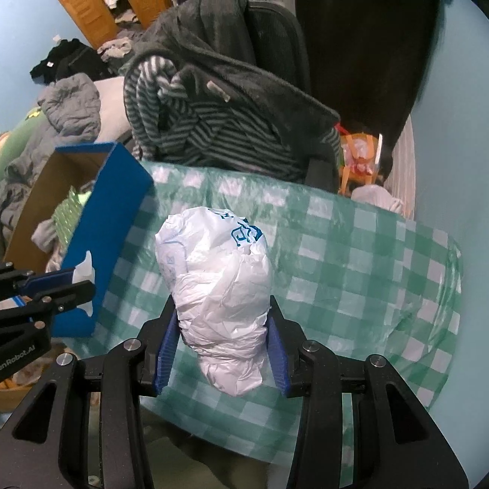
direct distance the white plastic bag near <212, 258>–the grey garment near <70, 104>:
1.428 m
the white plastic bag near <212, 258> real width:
0.046 m
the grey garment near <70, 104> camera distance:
0.936 m
